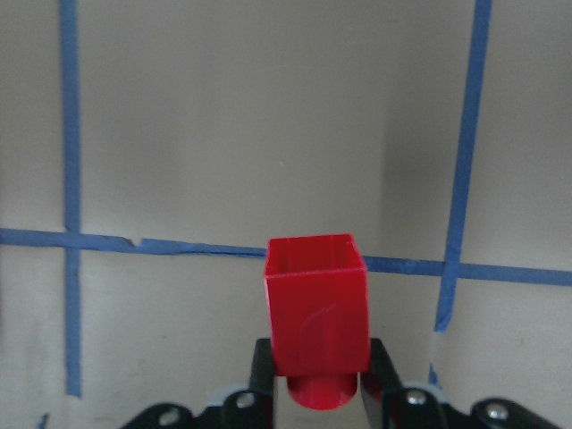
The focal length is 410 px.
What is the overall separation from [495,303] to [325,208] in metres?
0.128

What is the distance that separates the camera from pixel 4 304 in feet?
0.843

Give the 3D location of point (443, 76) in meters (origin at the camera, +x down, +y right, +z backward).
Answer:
(-0.080, 0.090, -0.244)

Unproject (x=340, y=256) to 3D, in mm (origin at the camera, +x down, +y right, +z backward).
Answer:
(16, 18, -153)

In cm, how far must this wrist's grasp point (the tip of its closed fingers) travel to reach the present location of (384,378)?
4.1

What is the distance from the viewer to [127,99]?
241 millimetres

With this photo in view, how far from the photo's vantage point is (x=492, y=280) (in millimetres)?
265

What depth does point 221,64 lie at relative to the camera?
23.9 centimetres

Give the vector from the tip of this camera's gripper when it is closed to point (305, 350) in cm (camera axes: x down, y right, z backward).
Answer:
(-1.5, -0.6, 2.7)

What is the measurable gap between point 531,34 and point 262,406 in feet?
0.832

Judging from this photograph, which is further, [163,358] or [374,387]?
[163,358]

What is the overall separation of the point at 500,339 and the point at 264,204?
0.179m

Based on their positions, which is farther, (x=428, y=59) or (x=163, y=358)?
(x=163, y=358)

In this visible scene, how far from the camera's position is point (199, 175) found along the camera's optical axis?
0.817 feet

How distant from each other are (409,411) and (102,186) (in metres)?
0.213

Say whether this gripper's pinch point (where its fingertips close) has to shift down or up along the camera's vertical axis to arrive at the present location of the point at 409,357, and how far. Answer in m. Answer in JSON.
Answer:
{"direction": "down", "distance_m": 0.036}

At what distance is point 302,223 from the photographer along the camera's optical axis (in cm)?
25.6

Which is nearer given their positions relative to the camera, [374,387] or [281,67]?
[374,387]

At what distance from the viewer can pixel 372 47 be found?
240mm

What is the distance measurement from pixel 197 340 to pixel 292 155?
13.2 cm

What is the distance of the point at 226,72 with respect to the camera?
0.240 m

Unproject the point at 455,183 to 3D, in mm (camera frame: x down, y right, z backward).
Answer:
(-17, 101, -255)

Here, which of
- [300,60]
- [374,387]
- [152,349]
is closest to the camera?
[374,387]

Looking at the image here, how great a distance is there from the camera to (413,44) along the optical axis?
24.1 centimetres

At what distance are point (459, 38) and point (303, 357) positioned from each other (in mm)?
206

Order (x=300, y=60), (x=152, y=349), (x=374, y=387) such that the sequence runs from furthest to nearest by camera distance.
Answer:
(x=152, y=349), (x=300, y=60), (x=374, y=387)

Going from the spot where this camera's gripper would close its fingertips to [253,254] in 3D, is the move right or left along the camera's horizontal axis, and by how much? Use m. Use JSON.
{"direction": "left", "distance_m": 0.035}
